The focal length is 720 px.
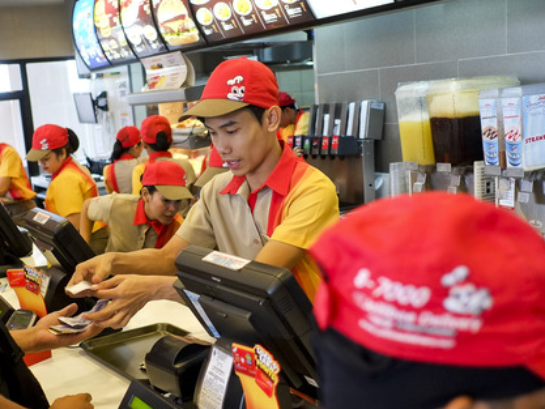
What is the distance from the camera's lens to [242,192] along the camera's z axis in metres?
2.35

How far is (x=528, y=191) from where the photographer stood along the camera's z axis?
3.17m

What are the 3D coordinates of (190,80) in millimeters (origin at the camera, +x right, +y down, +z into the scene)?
(-694, -1044, 6007)

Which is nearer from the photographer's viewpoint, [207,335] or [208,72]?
[207,335]

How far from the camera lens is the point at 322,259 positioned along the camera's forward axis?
0.65 meters

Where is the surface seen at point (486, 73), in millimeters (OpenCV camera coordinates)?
(1090, -668, 3802)

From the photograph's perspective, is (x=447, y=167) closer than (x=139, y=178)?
Yes

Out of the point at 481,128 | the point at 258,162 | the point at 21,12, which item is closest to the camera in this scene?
the point at 258,162

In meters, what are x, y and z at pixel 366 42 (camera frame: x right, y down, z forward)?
(0.57, -0.99, 4.47)

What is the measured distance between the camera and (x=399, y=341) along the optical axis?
0.59 metres

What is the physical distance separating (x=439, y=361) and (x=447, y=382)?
20 mm

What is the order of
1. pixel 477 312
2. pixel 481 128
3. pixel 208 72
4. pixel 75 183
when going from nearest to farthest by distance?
pixel 477 312 < pixel 481 128 < pixel 75 183 < pixel 208 72

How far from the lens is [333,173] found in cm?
456

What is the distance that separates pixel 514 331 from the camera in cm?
58

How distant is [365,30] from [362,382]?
160 inches

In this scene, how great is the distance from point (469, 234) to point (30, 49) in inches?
400

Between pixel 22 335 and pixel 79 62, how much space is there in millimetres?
6346

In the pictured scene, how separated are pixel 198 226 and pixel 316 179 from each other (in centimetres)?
53

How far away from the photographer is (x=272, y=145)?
2.28 meters

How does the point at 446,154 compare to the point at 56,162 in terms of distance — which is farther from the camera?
the point at 56,162

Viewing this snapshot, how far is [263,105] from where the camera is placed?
2.21m

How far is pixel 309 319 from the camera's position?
1.25m

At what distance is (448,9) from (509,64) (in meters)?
0.49
